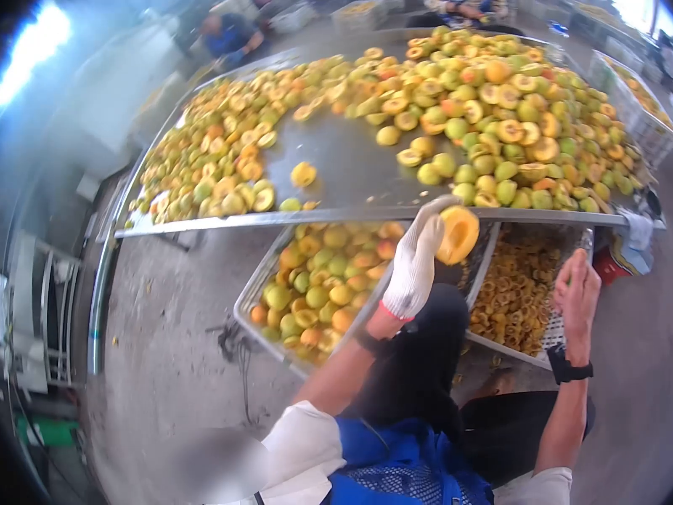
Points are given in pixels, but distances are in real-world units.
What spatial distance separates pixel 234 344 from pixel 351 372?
90.2cm

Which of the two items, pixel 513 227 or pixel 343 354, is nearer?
pixel 343 354

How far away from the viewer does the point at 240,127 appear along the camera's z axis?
847 millimetres

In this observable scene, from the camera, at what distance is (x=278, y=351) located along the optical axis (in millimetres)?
717

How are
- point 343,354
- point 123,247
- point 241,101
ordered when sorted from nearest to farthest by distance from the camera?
1. point 343,354
2. point 241,101
3. point 123,247

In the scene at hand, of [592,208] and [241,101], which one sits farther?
[241,101]

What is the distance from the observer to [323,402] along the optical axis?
34.7 centimetres

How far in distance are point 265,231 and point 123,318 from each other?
1428mm

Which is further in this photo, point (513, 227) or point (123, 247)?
point (123, 247)

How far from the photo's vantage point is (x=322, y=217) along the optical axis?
659 millimetres

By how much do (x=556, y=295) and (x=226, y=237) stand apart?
132.0 cm

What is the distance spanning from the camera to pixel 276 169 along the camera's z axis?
790mm

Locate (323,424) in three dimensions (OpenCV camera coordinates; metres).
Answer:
(-0.024, 0.252, 0.318)

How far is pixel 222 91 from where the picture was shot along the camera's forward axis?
105.6 cm

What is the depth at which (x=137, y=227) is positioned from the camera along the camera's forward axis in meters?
0.941

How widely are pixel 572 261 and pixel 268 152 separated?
2.923ft

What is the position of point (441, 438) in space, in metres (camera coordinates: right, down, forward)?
(0.197, 0.366, 0.378)

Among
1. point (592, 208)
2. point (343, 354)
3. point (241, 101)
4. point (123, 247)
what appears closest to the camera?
point (343, 354)

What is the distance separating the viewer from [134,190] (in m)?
1.099

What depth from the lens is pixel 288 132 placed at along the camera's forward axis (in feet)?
2.709

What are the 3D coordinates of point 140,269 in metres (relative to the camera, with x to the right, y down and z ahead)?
(-1.435, 0.120, 1.476)

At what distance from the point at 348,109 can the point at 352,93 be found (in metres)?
0.076

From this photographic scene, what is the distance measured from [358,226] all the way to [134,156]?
277.6 cm
